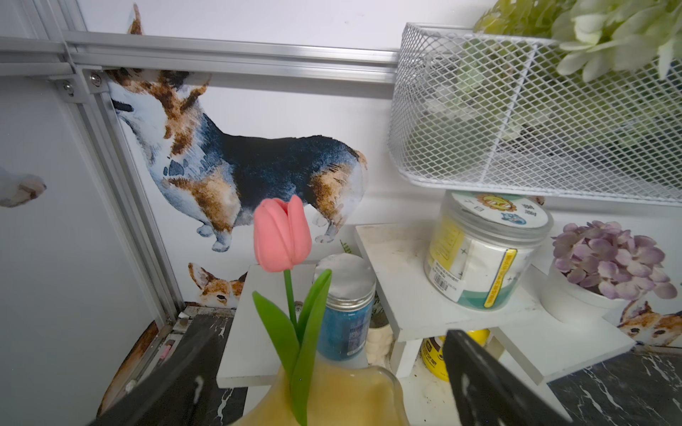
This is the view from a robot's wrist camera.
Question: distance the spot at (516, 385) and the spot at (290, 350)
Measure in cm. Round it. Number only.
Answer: 13

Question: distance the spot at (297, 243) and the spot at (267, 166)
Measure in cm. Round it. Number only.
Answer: 24

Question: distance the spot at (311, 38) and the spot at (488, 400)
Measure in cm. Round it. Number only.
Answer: 32

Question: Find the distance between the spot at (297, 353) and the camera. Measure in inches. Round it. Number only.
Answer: 6

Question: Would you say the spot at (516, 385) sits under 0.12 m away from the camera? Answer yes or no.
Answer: yes

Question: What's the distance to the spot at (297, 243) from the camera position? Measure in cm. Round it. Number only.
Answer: 15

